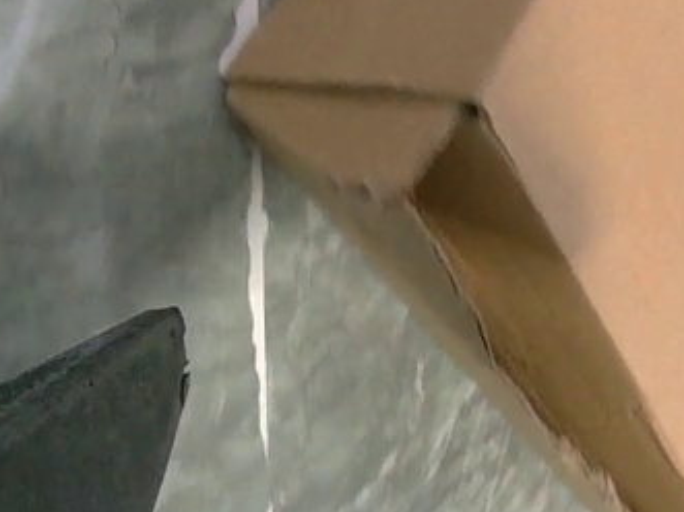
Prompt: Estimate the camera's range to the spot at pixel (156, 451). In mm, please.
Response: Approximately 142 millimetres.

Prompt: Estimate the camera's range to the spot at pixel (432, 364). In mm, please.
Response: Approximately 246 millimetres.

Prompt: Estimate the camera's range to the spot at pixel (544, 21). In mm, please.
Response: Approximately 144 millimetres.

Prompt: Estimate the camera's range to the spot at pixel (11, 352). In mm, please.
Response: Approximately 158 millimetres.

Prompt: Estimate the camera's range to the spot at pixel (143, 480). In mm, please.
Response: Approximately 138 millimetres.

